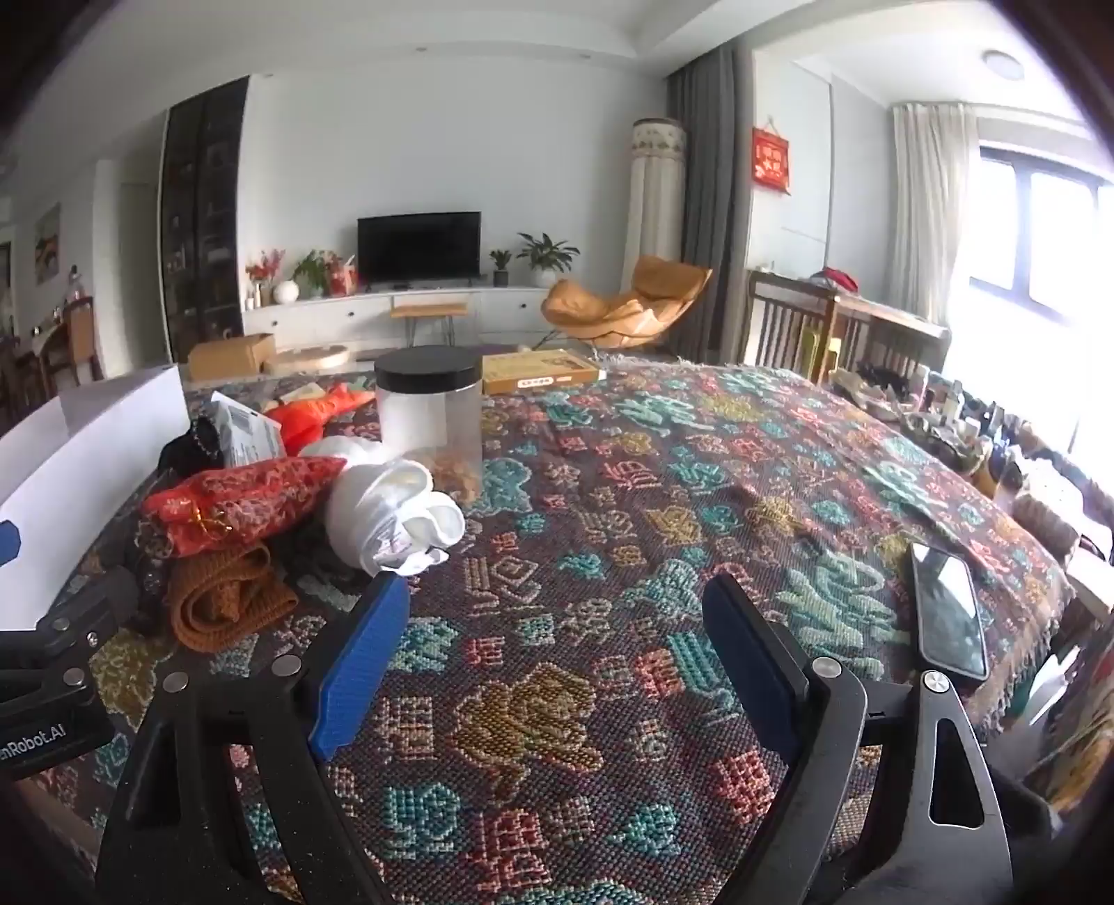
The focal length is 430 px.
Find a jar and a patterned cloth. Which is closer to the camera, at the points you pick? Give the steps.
Jar: at (427, 388), depth ≈ 29.6 cm
Patterned cloth: at (555, 743), depth ≈ 17.8 cm
Compare the depths: 17.8 < 29.6
Closer: patterned cloth
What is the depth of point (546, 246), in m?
2.816
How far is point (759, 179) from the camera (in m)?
2.009
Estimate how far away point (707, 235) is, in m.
2.458
